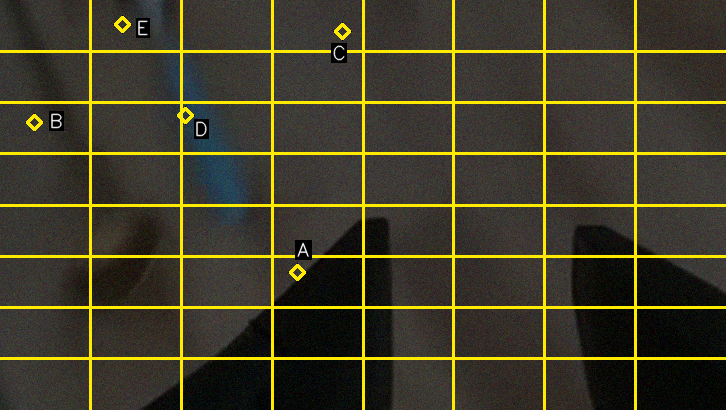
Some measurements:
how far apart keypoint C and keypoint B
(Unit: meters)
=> 0.168 meters
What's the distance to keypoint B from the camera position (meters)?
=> 0.422 meters
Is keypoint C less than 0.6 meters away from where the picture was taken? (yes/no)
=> yes
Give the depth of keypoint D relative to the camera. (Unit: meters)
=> 0.393 meters
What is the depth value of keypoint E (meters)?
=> 0.417 meters
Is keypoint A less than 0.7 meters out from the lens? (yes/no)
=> yes
